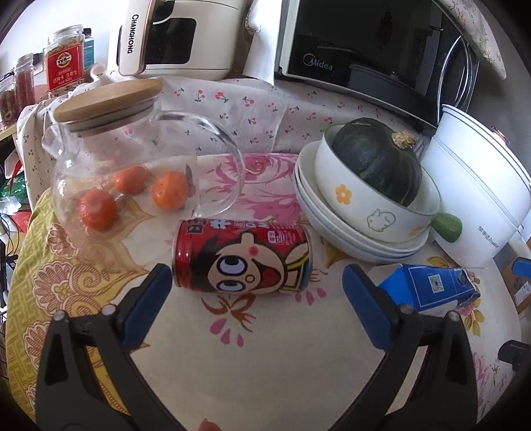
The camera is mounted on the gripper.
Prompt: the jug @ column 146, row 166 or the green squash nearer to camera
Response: Closer: the green squash

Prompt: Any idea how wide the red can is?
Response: Looks like 1.8 in.

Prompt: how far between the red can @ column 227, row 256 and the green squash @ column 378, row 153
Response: Estimated: 5.3 in.

